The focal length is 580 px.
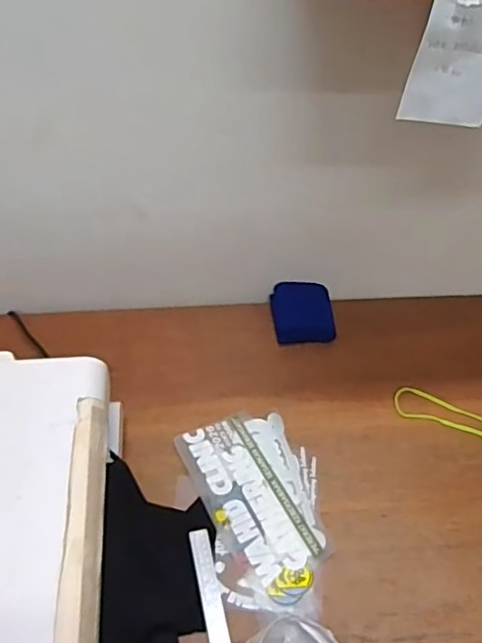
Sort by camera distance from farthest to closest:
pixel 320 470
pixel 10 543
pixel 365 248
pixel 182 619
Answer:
pixel 365 248
pixel 320 470
pixel 182 619
pixel 10 543

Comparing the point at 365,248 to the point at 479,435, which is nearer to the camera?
the point at 479,435

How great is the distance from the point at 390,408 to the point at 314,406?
0.130 meters

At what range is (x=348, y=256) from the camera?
1124mm

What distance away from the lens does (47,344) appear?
104.5cm

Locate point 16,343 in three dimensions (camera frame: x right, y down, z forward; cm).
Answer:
(-38.5, 4.4, 104.4)

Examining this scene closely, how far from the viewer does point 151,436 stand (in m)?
0.926

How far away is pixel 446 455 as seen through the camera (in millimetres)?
894

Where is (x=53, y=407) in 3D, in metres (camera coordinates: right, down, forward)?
(-0.236, 0.113, 0.750)

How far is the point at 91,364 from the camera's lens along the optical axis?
807 millimetres

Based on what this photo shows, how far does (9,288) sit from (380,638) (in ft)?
2.873

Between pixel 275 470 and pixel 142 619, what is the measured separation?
0.299 metres

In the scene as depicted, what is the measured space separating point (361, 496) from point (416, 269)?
1.573 ft

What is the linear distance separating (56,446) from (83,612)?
0.199 meters

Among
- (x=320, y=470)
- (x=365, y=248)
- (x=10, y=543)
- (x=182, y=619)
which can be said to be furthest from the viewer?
(x=365, y=248)

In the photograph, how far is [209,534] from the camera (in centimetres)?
81.4

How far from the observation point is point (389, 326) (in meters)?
1.113

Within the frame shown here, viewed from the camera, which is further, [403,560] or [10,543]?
[403,560]

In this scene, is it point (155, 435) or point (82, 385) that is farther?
point (155, 435)

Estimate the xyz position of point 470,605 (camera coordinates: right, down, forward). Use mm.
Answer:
(322, 399, 749)

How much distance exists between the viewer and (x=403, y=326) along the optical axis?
1.113 meters

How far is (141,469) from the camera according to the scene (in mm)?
880

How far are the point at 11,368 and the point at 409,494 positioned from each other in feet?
1.969
